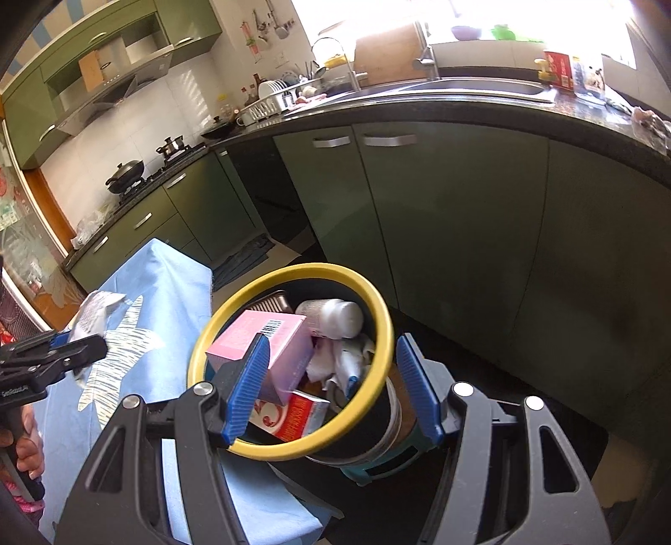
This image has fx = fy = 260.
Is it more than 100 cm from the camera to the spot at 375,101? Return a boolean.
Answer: False
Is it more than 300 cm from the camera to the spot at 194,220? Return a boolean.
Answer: False
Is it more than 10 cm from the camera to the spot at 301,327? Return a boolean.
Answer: True
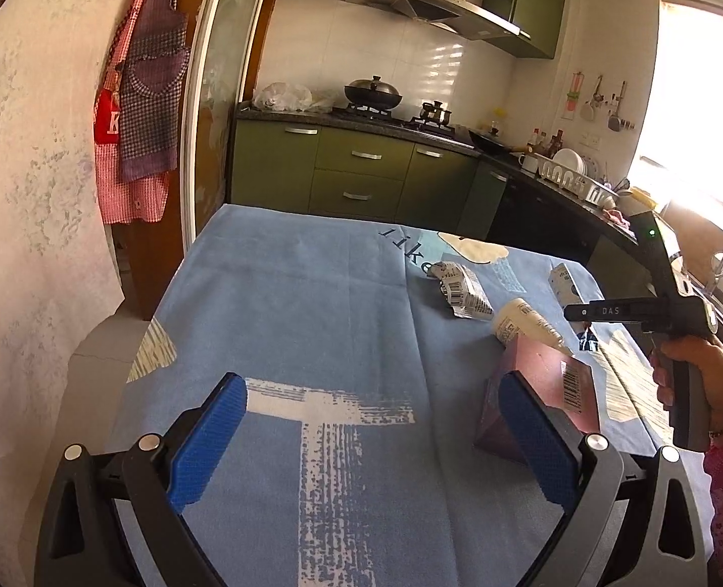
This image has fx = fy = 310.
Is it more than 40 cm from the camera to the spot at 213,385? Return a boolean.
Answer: False
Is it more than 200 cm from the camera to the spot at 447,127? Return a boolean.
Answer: False
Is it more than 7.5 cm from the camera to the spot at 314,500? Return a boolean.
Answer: True
